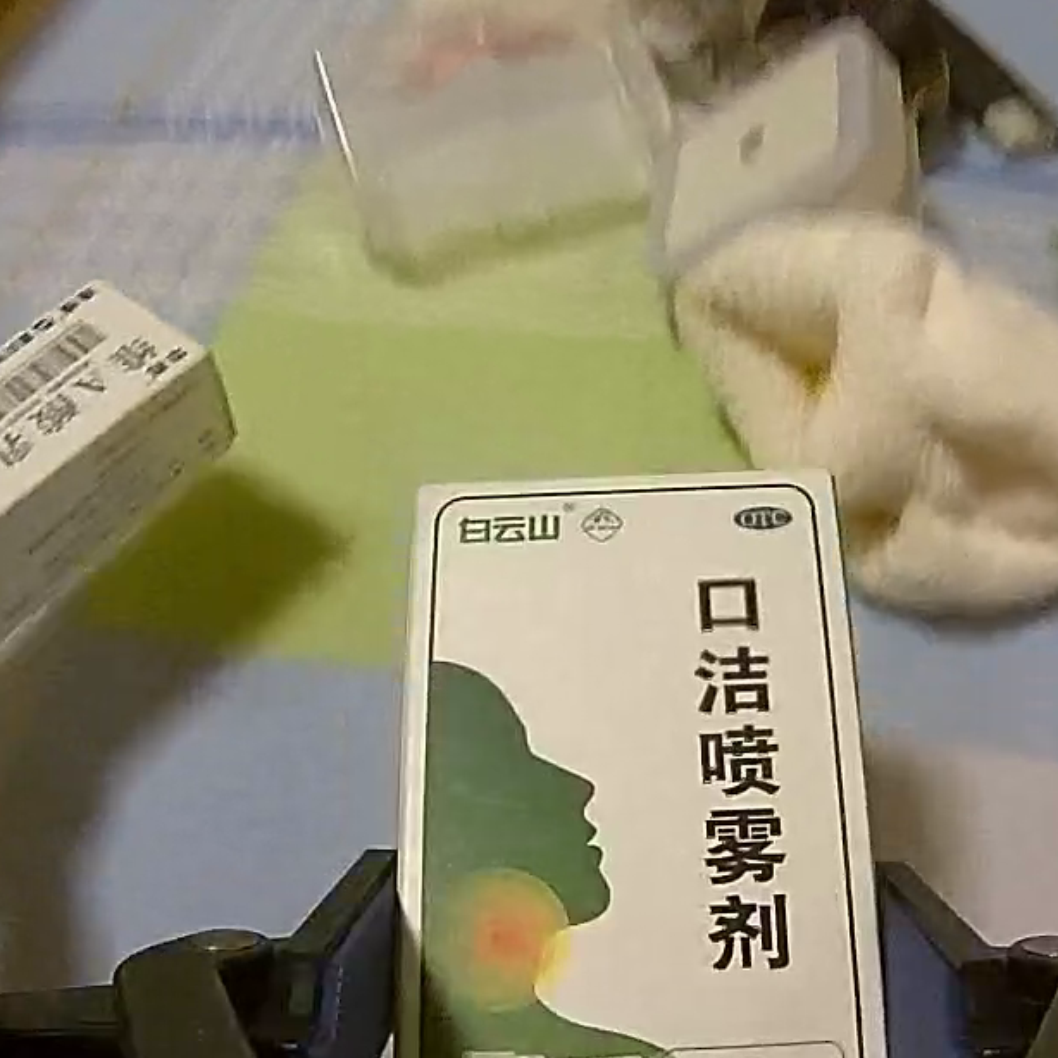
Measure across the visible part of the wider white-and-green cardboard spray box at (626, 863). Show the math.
True size ≈ 4.9 cm
Endpoints: (399, 873), (870, 854)
Apparent size = √((870 − 399)² + (873 − 854)²) = 471 px
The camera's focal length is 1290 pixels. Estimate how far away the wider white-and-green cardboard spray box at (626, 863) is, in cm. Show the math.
Distance = focal length × true size / apparent size = 1290 × 4.9 / 471 = 13.4 cm
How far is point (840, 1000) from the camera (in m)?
0.123
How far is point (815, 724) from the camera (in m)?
0.138
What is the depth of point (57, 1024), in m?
0.084
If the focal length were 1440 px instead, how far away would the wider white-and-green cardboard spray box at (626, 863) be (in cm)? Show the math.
Distance = focal length × true size / apparent size = 1440 × 4.9 / 471 = 15.0 cm
